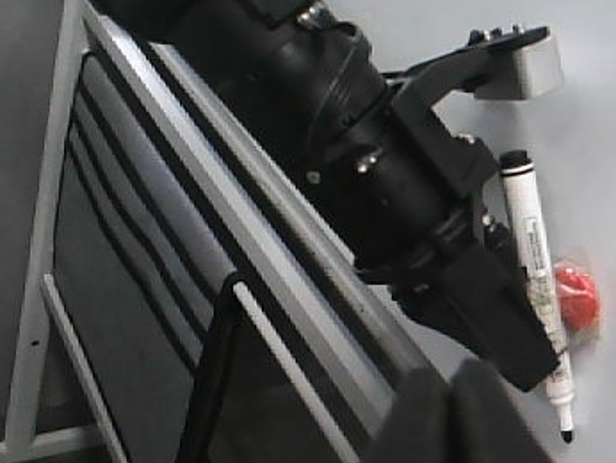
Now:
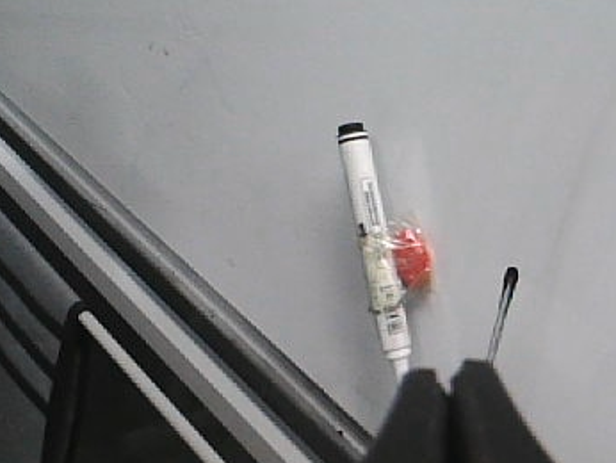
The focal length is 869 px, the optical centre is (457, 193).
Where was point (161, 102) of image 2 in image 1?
hidden
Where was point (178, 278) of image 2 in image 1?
[331, 267]
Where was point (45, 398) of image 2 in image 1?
[195, 360]
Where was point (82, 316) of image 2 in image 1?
[237, 286]
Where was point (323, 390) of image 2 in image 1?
hidden
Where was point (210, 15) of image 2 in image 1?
out of view
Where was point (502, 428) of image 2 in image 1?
on the gripper
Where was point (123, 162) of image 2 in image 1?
hidden
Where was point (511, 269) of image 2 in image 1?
out of view
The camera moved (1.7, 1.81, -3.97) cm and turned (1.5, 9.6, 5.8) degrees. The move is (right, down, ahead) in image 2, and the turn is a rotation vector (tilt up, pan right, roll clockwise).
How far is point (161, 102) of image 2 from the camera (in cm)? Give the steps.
In image 1: hidden, so can't triangulate
Depth by eye ≈ 56.8 cm
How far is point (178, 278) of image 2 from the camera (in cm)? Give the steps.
In image 1: (331, 267)
Lens distortion: small
Corrected for the turn = (331, 267) rotated by (-1.5, -9.6, -5.8) degrees = (187, 314)
Parallax in y = 314 − 278 = 36 px
Pixels from centre = 314 − 193 = 121 px
Depth = (focal length × move down − pixels from centre × move ahead) / parallax = (869 × 1.81 − 121 × (-3.97)) / 36 = (1572.89 − (-480.37)) / 36 = 2053.26 / 36 = 57.0 cm
